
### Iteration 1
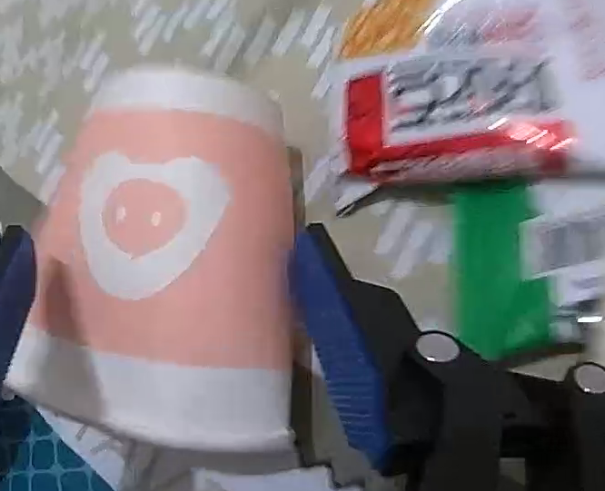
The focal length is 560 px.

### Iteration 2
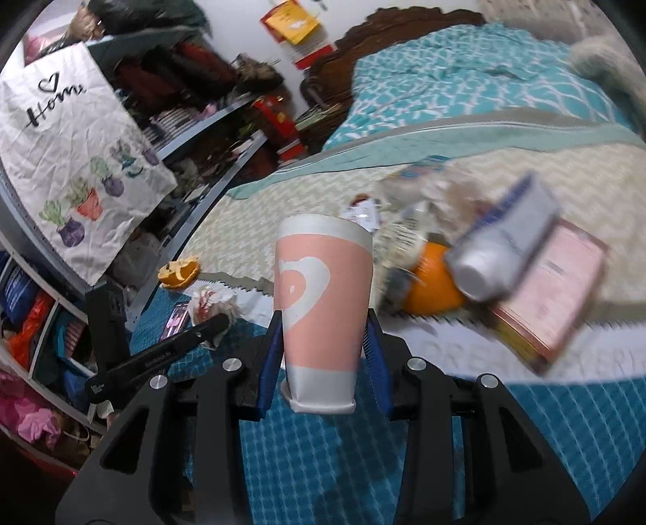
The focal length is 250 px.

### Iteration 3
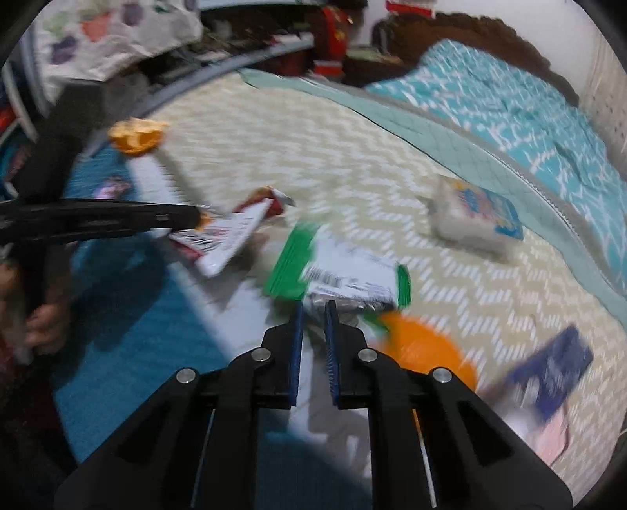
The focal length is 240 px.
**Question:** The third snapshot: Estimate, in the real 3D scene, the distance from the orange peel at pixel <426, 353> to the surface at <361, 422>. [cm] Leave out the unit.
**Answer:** 6

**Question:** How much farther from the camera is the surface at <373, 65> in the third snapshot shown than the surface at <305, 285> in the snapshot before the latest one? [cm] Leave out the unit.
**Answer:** 116

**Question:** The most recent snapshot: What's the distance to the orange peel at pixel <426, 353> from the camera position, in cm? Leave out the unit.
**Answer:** 11

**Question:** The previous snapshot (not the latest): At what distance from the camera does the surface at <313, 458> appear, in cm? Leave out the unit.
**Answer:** 14

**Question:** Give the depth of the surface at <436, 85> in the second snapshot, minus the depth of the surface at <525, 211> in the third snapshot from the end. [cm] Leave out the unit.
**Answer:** 61

